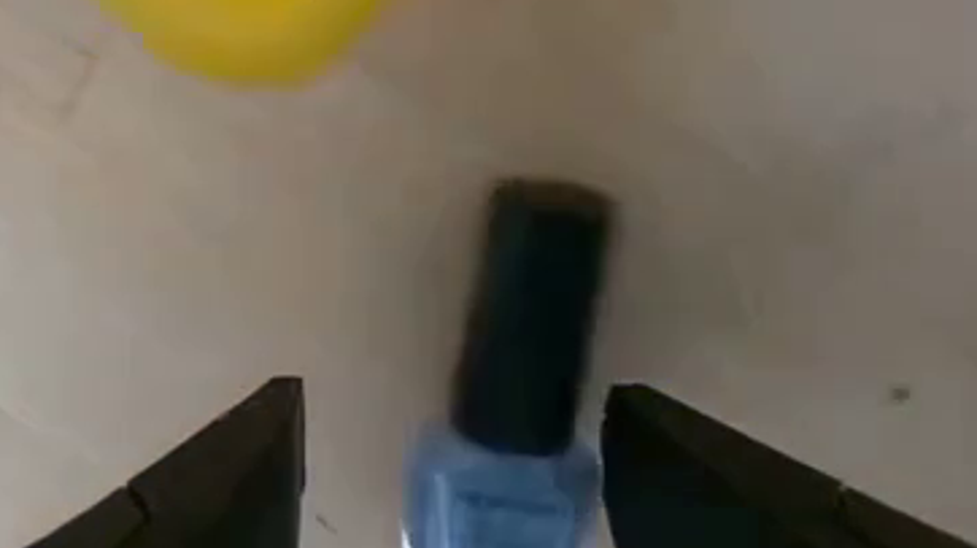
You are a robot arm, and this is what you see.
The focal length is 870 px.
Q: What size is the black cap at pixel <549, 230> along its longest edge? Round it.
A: I make the black cap at pixel <549, 230> about 4 cm.
